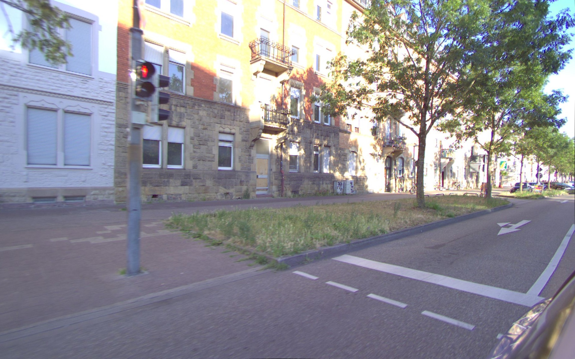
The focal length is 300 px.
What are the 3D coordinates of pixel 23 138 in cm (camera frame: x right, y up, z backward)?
(-918, 127, -1051)

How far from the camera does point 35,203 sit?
1076 cm

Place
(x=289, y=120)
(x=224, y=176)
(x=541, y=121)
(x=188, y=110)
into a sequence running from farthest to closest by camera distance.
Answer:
(x=541, y=121)
(x=289, y=120)
(x=224, y=176)
(x=188, y=110)

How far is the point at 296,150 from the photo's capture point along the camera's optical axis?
65.8 feet

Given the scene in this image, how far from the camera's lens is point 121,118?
12.6m

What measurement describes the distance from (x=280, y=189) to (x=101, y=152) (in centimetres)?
998

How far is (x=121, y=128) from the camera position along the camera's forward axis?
41.3 ft

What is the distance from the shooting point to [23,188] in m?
10.5

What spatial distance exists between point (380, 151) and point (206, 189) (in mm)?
17852

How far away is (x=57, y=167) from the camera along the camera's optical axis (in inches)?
438

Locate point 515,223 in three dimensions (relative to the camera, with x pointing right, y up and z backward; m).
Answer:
(8.06, -1.59, -10.34)

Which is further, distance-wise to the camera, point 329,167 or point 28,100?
point 329,167

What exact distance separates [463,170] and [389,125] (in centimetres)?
2237

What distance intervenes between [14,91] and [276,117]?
39.8 feet

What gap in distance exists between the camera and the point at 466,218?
11.8 m

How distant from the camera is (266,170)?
18.4 metres

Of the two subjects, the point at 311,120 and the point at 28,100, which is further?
the point at 311,120

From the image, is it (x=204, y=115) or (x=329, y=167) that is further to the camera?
(x=329, y=167)

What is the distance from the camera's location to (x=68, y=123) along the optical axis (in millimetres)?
11510

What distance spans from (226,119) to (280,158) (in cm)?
443

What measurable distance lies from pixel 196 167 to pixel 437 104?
11841 mm

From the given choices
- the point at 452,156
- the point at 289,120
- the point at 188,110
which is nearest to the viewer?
the point at 188,110

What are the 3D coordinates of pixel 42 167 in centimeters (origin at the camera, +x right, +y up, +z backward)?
(-881, 31, -1085)
